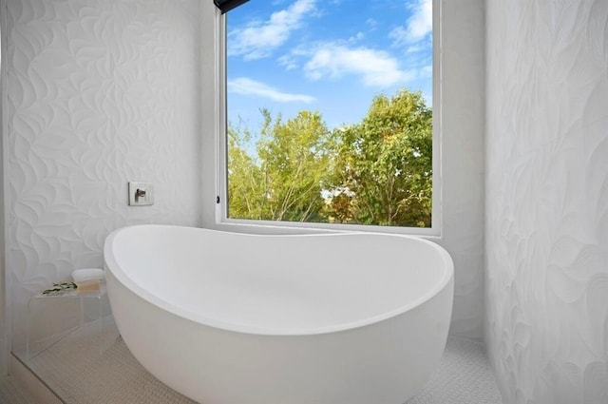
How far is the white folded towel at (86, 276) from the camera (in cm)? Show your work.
Endpoints: (72, 278), (104, 271)
Real size: about 15.1 cm
Apparent size = sqrt((104 - 72)^2 + (278 - 271)^2) = 33 px
Focal length: about 330 px
Distance = focal length * real size / apparent size = 330 * 15.1 / 33 = 151.0 cm
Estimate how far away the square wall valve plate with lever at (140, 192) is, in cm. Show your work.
Endpoints: (128, 194), (153, 194)
Real size: about 15.2 cm
Apparent size = 153 - 128 = 25 px
Distance = focal length * real size / apparent size = 330 * 15.2 / 25 = 200.6 cm
